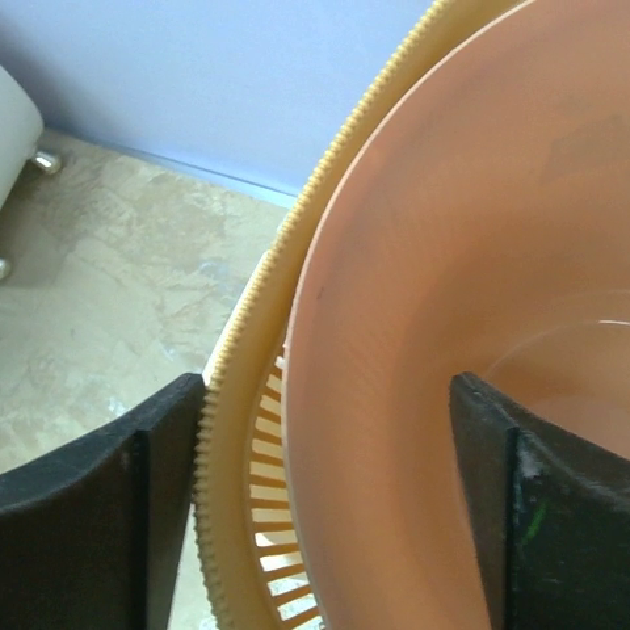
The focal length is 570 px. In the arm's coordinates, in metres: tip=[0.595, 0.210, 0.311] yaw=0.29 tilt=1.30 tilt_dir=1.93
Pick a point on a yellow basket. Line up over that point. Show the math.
Yellow basket: at (259, 587)
Where the gripper would land: (327, 382)
Error right in the image ≈ -0.015 m
Error up in the image ≈ -0.050 m
Image right, in the arm's axes = (cos(yaw), sin(yaw)) = (cos(0.29), sin(0.29)) = (0.958, 0.286)
Image up, in the arm's axes = (-sin(yaw), cos(yaw)) = (-0.286, 0.958)
Move = error right * image right + error up * image up = -0.015 * (0.958, 0.286) + (-0.050) * (-0.286, 0.958) = (0.000, -0.052) m
New position = tip + move = (0.595, 0.210) + (0.000, -0.052) = (0.595, 0.158) m
Distance to move = sqrt(0.000^2 + (-0.052)^2) = 0.052 m
Lined up before the move (within 0.02 m)? 0.052 >= 0.02, so no
